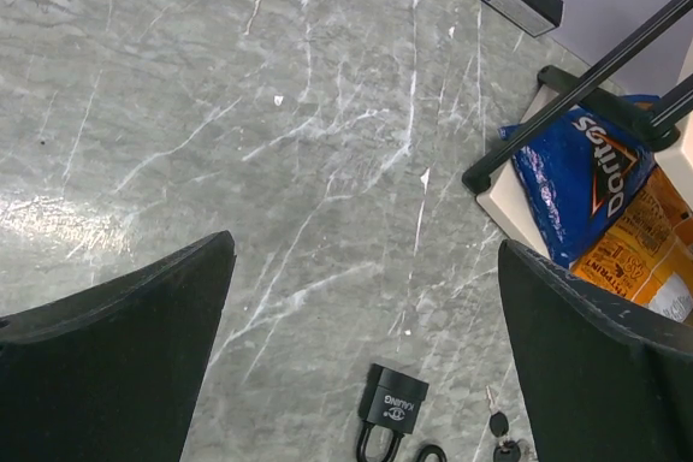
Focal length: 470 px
(1) Would pushing the key at pixel (x=498, y=421) away from the black padlock at pixel (x=394, y=395) send it rightward in this image?
Solution: Yes.
(2) To pass between the key at pixel (x=498, y=421) and the black padlock at pixel (x=394, y=395) without going around either, which side of the black padlock at pixel (x=394, y=395) should the fingers skim past, left or right?
Solution: Right.
